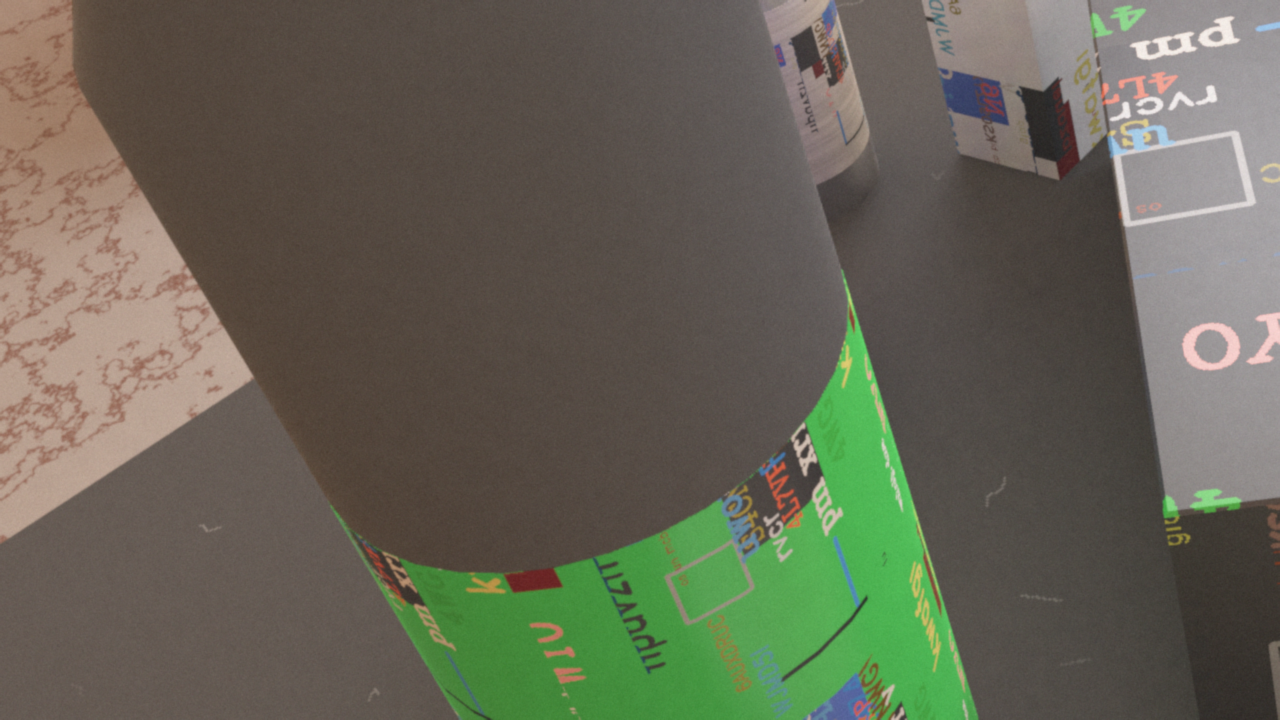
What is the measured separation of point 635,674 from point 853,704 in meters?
0.042

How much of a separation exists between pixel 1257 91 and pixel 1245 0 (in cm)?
3.9

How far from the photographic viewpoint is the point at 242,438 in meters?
0.558

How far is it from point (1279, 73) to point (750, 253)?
226 millimetres

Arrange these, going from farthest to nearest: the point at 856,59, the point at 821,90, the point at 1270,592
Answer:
1. the point at 856,59
2. the point at 821,90
3. the point at 1270,592

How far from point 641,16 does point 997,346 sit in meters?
0.294

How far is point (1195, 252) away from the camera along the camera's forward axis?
375mm

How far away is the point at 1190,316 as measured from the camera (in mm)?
361

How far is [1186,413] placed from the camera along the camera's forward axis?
342 millimetres

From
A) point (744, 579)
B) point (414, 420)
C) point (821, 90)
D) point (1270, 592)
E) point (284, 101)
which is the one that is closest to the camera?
point (284, 101)

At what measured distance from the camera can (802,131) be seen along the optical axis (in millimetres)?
526

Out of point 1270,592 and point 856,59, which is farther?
point 856,59

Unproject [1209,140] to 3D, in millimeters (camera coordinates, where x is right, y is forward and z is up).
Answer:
(128, 401, 49)

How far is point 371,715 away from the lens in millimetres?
453

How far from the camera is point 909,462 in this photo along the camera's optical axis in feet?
1.514

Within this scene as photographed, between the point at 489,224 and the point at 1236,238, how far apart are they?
0.217m

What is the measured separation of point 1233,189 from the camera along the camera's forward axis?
0.386 metres

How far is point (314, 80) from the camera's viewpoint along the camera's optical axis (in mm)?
199

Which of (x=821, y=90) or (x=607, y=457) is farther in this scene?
(x=821, y=90)

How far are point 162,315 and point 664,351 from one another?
1792mm

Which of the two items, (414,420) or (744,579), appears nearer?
(414,420)

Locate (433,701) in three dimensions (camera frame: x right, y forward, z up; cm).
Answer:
(-5.2, 45.0, -8.6)

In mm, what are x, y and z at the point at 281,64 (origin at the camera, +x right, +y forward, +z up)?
(-40, 199, 33)
